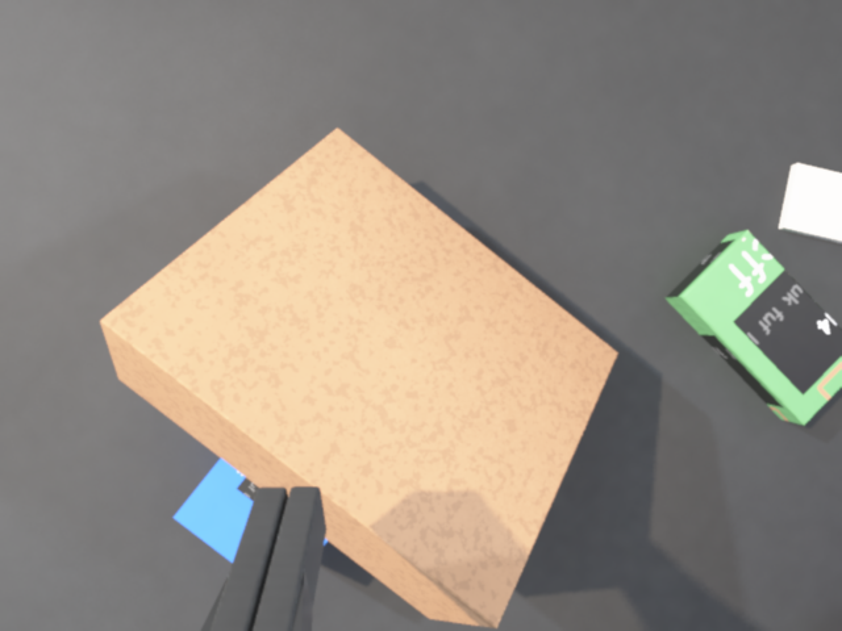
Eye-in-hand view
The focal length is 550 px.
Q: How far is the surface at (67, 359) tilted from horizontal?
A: 0°
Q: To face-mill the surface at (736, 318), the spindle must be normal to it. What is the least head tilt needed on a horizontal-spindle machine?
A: 90°
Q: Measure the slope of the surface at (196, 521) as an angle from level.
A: 0°
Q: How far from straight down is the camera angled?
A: 3°
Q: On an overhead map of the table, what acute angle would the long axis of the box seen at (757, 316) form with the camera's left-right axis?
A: 46°
